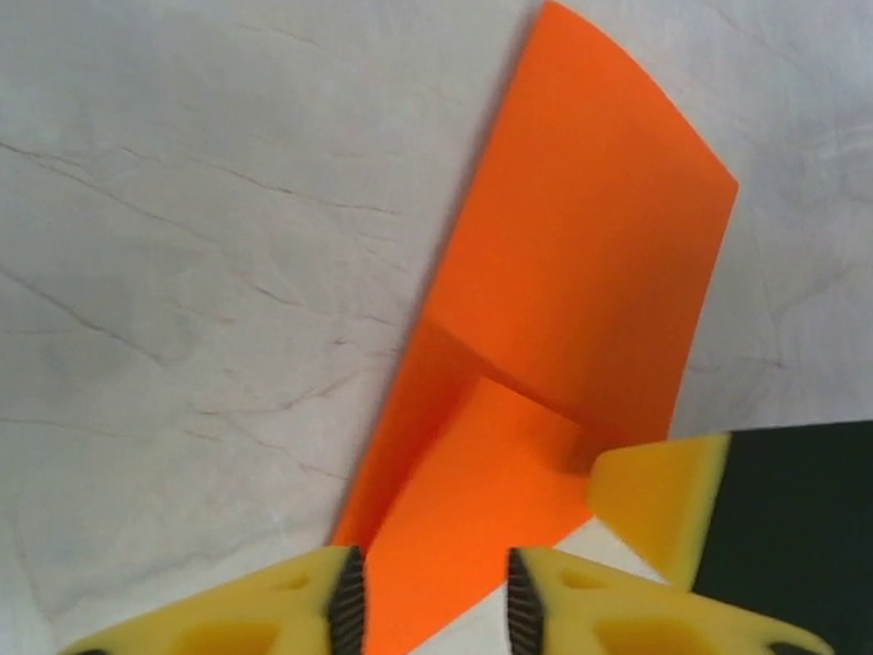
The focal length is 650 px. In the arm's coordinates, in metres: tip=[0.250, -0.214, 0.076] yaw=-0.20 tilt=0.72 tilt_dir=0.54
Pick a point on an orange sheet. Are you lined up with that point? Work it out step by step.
Orange sheet: pixel (549, 344)
Going straight down, the gripper lands at: (288, 499)
Error right in the image ≈ 0.075 m
Error up in the image ≈ 0.035 m
Image right, in the arm's axes = (cos(yaw), sin(yaw)) = (cos(-0.20), sin(-0.20)) = (0.980, -0.199)
Image up, in the arm's axes = (-sin(yaw), cos(yaw)) = (0.199, 0.980)
Move = error right × image right + error up × image up = 0.075 × (0.980, -0.199) + 0.035 × (0.199, 0.980) = (0.080, 0.019) m
New position = tip + move = (0.250, -0.214) + (0.080, 0.019) = (0.330, -0.195) m
Distance to move = √(0.080² + 0.019²) = 0.082 m
Lined up (within 0.02 m)? 0.082 ≥ 0.02, so no
